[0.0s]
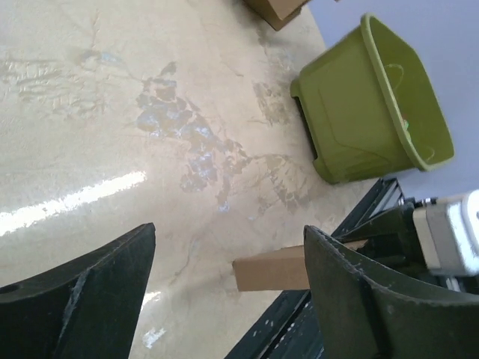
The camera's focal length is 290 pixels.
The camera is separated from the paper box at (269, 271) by 22.6 centimeters.
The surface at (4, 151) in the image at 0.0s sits 22.8 centimeters from the camera.
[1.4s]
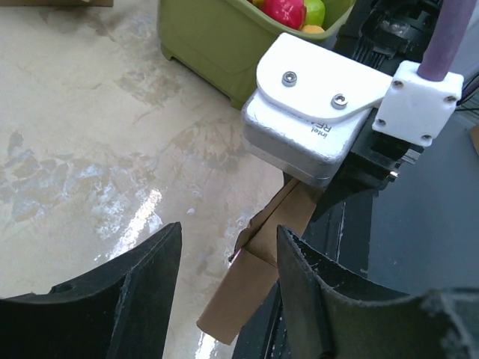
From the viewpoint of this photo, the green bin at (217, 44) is 40.9 centimeters away.
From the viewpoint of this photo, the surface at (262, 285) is 16.0 centimeters away.
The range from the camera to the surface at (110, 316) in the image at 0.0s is 9.7 centimeters.
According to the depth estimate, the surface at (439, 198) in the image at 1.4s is 54.9 centimeters from the camera.
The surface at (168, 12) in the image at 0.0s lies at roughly 39.5 centimeters from the camera.
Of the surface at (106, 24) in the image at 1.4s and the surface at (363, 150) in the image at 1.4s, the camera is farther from the surface at (106, 24) in the image at 1.4s.
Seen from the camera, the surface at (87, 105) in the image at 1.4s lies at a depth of 39.7 centimeters.
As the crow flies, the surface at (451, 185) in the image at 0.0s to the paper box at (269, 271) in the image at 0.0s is 73.8 centimeters.
